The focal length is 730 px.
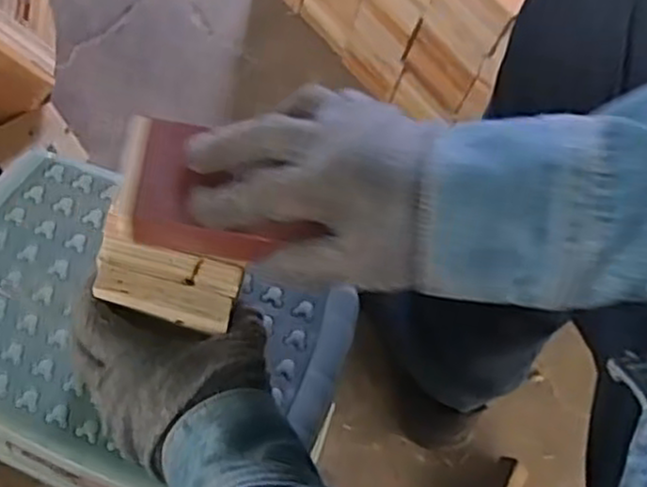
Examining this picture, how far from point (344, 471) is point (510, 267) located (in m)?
0.48

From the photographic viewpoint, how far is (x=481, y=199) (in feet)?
1.25

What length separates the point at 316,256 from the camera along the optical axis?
0.41 meters

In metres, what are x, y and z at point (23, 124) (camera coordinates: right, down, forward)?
(-0.352, -0.141, 0.836)

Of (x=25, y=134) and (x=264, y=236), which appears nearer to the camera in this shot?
(x=264, y=236)

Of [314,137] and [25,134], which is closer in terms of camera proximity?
[314,137]

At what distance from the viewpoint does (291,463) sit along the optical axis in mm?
381

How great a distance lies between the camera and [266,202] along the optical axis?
0.39 meters

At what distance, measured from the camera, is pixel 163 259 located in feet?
1.45

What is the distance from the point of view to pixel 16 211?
53.8 centimetres

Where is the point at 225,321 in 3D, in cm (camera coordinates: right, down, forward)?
(-5.9, 4.7, 43.4)

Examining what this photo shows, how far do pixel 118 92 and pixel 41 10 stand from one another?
0.471 feet

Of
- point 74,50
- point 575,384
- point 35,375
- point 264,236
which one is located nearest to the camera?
point 264,236

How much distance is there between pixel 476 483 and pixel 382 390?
142mm

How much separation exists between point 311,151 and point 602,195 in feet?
0.46

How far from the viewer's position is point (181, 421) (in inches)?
15.73

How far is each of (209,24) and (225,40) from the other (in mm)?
34

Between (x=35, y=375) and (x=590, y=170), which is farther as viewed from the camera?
(x=35, y=375)

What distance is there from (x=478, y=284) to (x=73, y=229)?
30.7cm

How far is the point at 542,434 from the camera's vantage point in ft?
2.84

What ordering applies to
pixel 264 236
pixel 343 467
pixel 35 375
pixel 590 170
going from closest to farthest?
1. pixel 590 170
2. pixel 264 236
3. pixel 35 375
4. pixel 343 467

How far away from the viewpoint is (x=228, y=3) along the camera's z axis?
3.662ft

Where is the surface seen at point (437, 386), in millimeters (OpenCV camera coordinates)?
(112, 145, 749)
